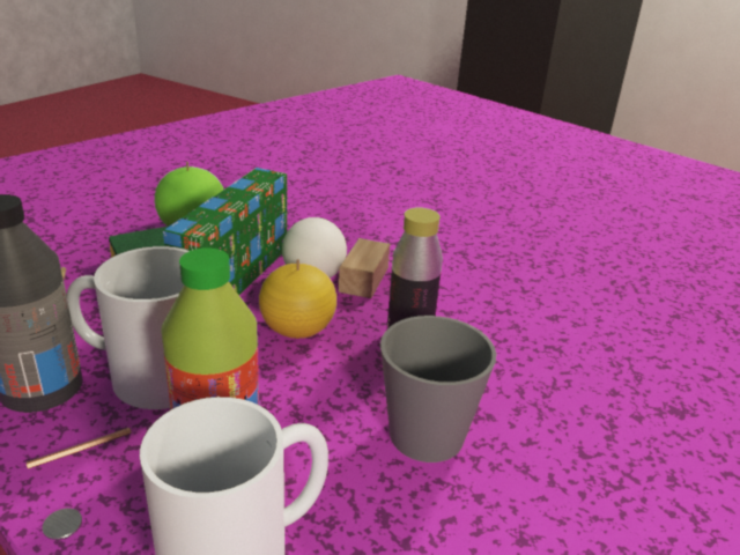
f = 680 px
The block at (363,268) lies at roughly 0.68 meters from the camera.
The camera sees the box at (239,224) at a depth of 0.65 meters.
Along the camera's viewing axis, the ball at (315,245) is 0.67 meters out.
The spot at pixel (212,490) lies at roughly 0.42 meters from the camera.
